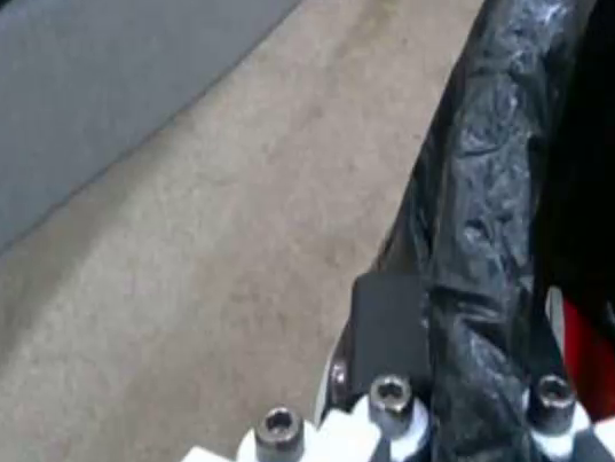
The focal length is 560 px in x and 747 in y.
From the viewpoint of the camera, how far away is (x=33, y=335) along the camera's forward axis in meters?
0.558

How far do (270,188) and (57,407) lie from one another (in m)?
0.278

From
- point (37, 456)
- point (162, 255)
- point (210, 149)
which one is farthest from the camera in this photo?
point (210, 149)

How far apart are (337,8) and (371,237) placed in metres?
0.348

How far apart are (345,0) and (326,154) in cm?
26.6

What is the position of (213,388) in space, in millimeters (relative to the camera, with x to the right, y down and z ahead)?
(-85, 110, 537)

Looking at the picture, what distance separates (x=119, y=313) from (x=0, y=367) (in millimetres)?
104

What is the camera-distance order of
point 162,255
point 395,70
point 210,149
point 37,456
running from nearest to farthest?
point 37,456 → point 162,255 → point 210,149 → point 395,70

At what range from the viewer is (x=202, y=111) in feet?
2.394

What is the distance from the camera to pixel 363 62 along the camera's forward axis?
2.649ft

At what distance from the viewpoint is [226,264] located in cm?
61.1

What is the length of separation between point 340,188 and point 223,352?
0.701ft

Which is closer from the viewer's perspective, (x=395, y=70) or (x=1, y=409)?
(x=1, y=409)

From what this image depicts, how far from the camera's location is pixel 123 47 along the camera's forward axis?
616 mm

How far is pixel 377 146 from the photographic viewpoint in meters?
0.723

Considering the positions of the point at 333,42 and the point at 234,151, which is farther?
the point at 333,42

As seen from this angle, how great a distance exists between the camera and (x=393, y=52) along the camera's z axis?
826mm

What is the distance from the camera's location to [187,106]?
2.387 feet

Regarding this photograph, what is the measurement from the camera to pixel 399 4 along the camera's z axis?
891 mm

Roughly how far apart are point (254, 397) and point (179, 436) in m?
0.071

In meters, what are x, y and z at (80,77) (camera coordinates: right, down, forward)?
(-0.218, -0.112, 0.587)

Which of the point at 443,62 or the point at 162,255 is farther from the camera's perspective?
the point at 443,62

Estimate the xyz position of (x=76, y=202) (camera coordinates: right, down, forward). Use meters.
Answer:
(-0.245, -0.023, 0.643)
